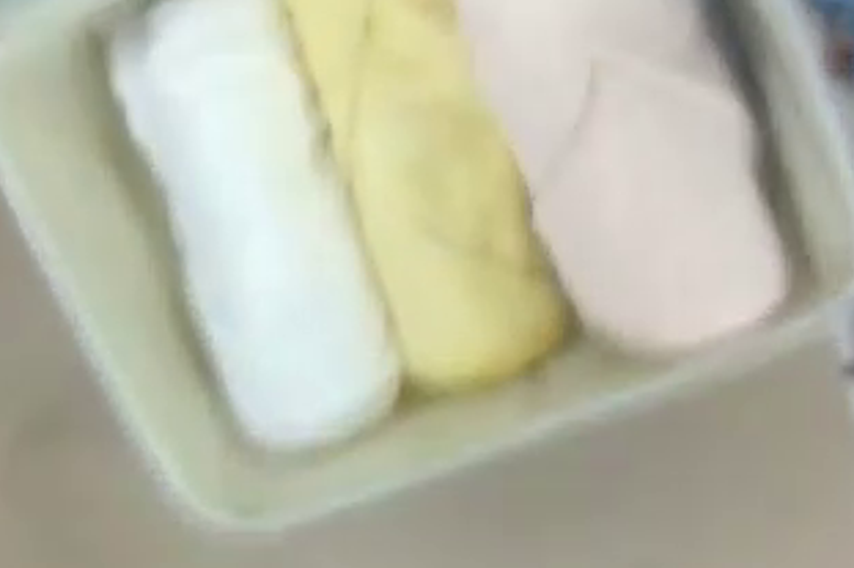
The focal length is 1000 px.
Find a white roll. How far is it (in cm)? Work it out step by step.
Position in the image: (251, 248)
Edges: (178, 244), (341, 187)
Span in the image = √((341 - 178)² + (244 - 187)²) = 173 px
True span ≈ 7.3 cm
Distance = focal length × true span / span in the image = 1000 × 7.3 / 173 = 42.2 cm
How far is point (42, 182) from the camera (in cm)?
36.6
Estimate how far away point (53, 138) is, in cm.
38.6
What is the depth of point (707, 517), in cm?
51.4
